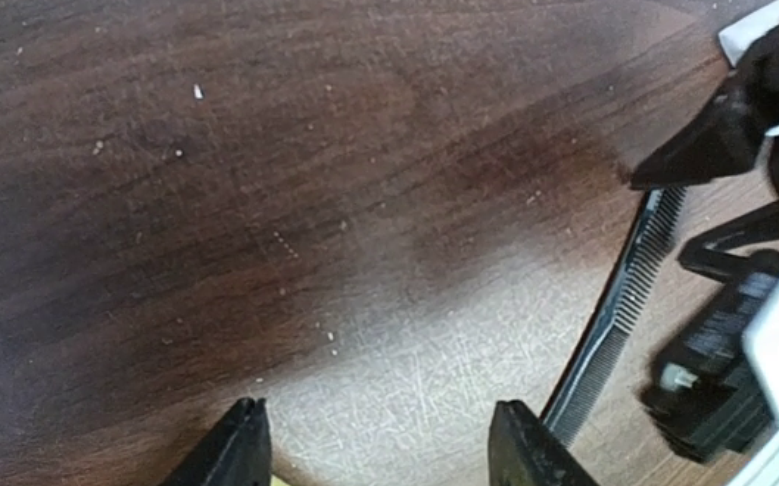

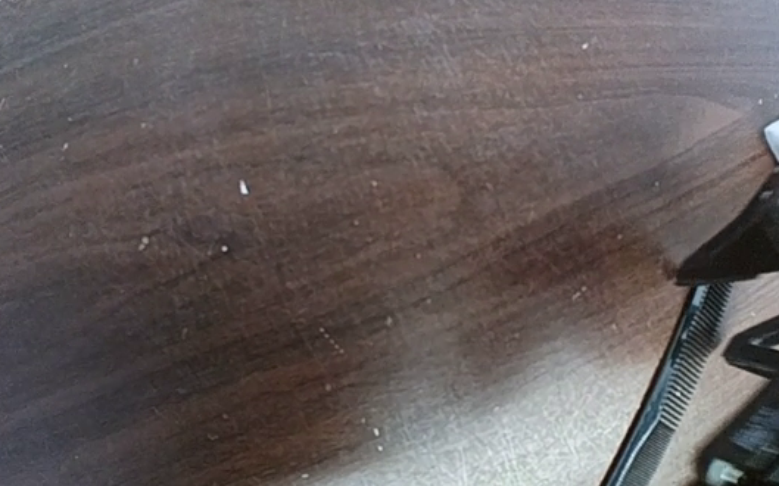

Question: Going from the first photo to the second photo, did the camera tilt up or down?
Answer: Up.

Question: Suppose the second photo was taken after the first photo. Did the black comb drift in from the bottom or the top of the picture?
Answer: The top.

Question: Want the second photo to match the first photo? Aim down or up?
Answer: Down.

